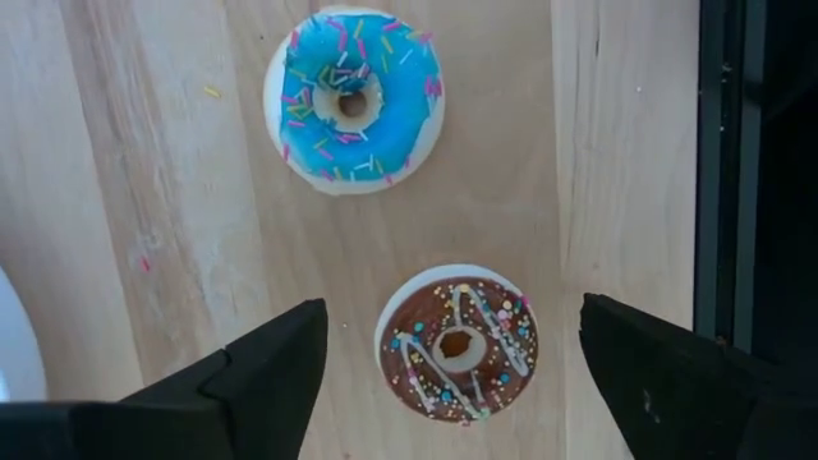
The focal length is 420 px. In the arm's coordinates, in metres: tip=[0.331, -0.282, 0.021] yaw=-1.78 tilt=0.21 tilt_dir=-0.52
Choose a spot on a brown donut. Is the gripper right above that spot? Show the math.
Brown donut: pixel (455, 366)
Spot straight below the gripper: (446, 298)
Gap right in the image ≈ 0.004 m
Gap up in the image ≈ -0.023 m
Image right, in the arm's axes = (cos(yaw), sin(yaw)) = (cos(-1.78), sin(-1.78)) = (-0.208, -0.978)
Image up, in the arm's axes = (-sin(yaw), cos(yaw)) = (0.978, -0.208)
Move = gap right × image right + gap up × image up = 0.004 × (-0.208, -0.978) + (-0.023) × (0.978, -0.208) = (-0.023, 0.001) m
Goal = tip + move = (0.331, -0.282) + (-0.023, 0.001) = (0.308, -0.281) m
Distance to move = √((-0.023)² + 0.001²) = 0.023 m
Lined up (within 0.02 m)? 0.023 ≥ 0.02, so no
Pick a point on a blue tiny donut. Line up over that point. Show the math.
Blue tiny donut: pixel (353, 83)
Spot straight below the gripper: (446, 298)
Gap right in the image ≈ -0.026 m
Gap up in the image ≈ 0.058 m
Image right, in the arm's axes = (cos(yaw), sin(yaw)) = (cos(-1.78), sin(-1.78)) = (-0.208, -0.978)
Image up, in the arm's axes = (-sin(yaw), cos(yaw)) = (0.978, -0.208)
Move = gap right × image right + gap up × image up = -0.026 × (-0.208, -0.978) + 0.058 × (0.978, -0.208) = (0.062, 0.013) m
Goal = tip + move = (0.331, -0.282) + (0.062, 0.013) = (0.393, -0.269) m
Distance to move = √(0.062² + 0.013²) = 0.063 m
Lined up before moving (within 0.02 m)? 0.063 ≥ 0.02, so no
